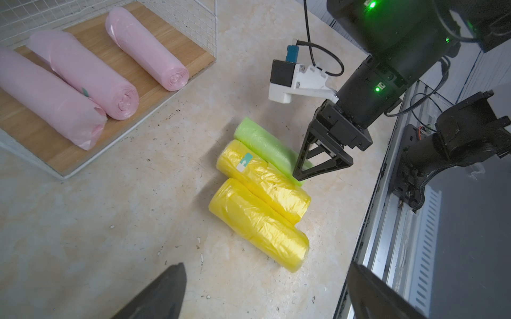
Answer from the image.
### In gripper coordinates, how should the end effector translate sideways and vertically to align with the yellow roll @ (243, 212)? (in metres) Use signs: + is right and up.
[-0.022, -0.054]

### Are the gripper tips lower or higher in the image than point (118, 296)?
Higher.

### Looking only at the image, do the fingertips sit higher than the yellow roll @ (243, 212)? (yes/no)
No.

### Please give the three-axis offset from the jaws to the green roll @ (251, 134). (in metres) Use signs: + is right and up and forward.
[-0.015, 0.012, 0.193]

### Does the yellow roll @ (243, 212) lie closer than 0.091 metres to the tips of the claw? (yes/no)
No.

